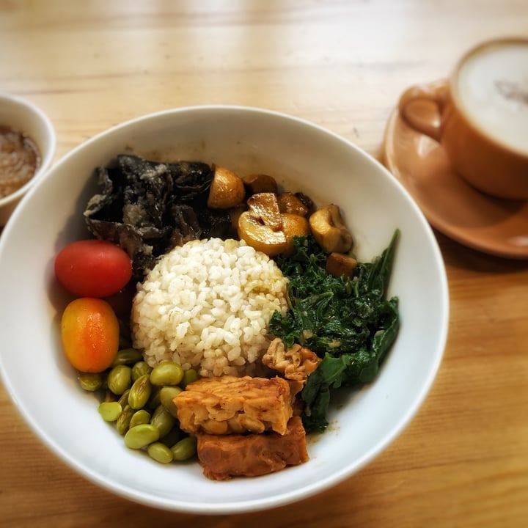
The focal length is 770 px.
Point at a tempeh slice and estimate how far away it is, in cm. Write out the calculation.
Location: (235, 405)
Opposite edges: (177, 407), (291, 402)
Size in the image = √((291 - 177)² + (407 - 402)²) = 114 px
Physical size ≈ 4.6 cm
Distance = focal length · physical size / size in the image = 770 · 4.6 / 114 = 31.1 cm
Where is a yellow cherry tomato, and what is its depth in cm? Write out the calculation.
Location: (89, 334)
Opposite edges: (86, 297), (93, 372)
Size in the image = √((93 - 86)² + (372 - 297)²) = 75 px
Physical size ≈ 3.2 cm
Distance = focal length · physical size / size in the image = 770 · 3.2 / 75 = 32.9 cm
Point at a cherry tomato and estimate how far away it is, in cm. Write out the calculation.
Location: (93, 268)
Opposite edges: (55, 266), (131, 270)
Size in the image = √((131 - 55)² + (270 - 266)²) = 76 px
Physical size ≈ 3.4 cm
Distance = focal length · physical size / size in the image = 770 · 3.4 / 76 = 34.4 cm
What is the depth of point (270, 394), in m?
0.304
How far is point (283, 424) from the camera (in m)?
0.302
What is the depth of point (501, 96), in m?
0.405
